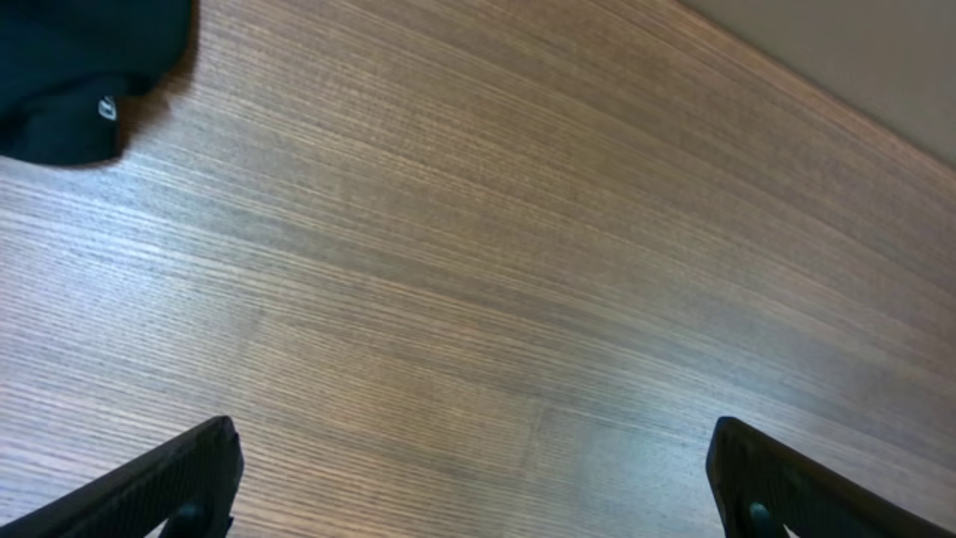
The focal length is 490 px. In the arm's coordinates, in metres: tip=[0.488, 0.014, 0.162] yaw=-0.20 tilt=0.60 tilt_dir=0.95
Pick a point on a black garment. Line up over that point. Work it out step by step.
Black garment: at (91, 51)
Spot straight below the gripper: (388, 359)
Offset right in the picture ≈ -0.136 m
Offset up in the picture ≈ 0.139 m
Picture right, in the arm's axes = (cos(yaw), sin(yaw)) = (cos(-0.20), sin(-0.20)) = (0.980, -0.199)
Picture up, in the arm's axes = (-sin(yaw), cos(yaw)) = (0.199, 0.980)
Move = offset right * picture right + offset up * picture up = -0.136 * (0.980, -0.199) + 0.139 * (0.199, 0.980) = (-0.106, 0.163) m
New position = tip + move = (0.488, 0.014) + (-0.106, 0.163) = (0.382, 0.177) m
Length of the move = sqrt((-0.106)^2 + 0.163^2) = 0.194 m
Already lined up (within 0.02 m)? 0.194 >= 0.02, so no
